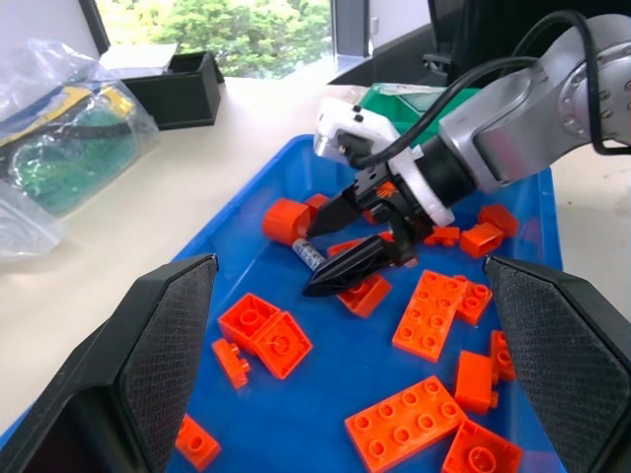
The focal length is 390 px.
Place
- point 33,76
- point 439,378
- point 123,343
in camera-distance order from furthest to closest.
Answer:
1. point 33,76
2. point 439,378
3. point 123,343

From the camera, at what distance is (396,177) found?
0.250 m

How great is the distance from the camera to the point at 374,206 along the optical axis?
25.9cm

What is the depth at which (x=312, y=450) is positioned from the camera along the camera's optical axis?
0.679 feet

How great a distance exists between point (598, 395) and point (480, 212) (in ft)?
0.954

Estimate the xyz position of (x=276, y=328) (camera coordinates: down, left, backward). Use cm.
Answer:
(5.5, 2.4, -24.8)

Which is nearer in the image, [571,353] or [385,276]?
[571,353]

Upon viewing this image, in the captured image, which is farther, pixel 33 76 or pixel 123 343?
pixel 33 76

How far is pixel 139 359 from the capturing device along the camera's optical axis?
0.201 ft

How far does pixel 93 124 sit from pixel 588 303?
495 mm

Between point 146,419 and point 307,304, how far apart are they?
22.2 centimetres

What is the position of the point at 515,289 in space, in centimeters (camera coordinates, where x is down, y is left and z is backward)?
(1.1, -4.6, -9.0)

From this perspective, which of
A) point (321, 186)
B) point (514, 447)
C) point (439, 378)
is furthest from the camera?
point (321, 186)

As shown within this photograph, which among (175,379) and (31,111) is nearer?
(175,379)

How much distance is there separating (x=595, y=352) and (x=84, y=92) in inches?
20.87

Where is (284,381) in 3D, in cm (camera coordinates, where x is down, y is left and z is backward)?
(8.6, 1.8, -23.9)

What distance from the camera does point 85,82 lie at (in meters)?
0.458

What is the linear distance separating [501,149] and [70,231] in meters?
0.397

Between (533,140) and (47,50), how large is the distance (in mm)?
547

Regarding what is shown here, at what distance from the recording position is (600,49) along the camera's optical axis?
189 mm

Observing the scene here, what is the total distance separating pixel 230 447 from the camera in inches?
8.33

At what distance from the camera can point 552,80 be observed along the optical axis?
0.203 m

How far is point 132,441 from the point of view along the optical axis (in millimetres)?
61
